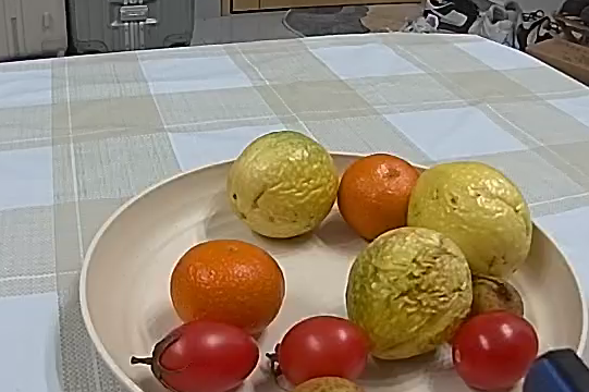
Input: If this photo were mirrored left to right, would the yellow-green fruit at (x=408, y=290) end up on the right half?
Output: No.
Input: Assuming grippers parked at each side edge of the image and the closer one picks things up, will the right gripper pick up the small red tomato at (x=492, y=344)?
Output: Yes.
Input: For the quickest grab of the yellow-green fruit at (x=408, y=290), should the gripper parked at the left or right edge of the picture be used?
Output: Right.
